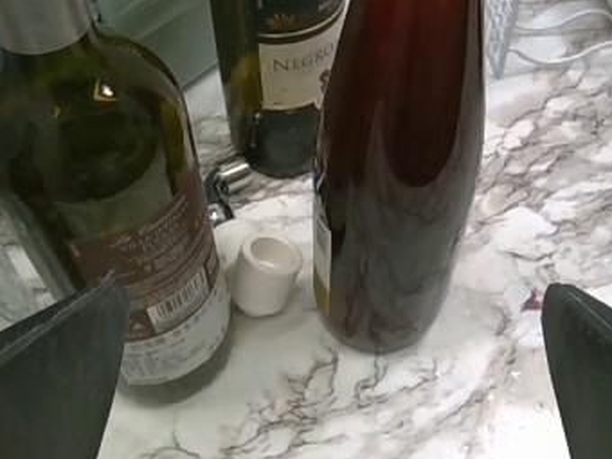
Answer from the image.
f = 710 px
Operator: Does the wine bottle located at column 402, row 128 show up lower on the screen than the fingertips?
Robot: No.
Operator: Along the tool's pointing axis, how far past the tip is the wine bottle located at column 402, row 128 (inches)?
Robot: 4.3 in.
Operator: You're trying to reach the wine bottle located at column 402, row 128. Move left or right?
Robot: Right.
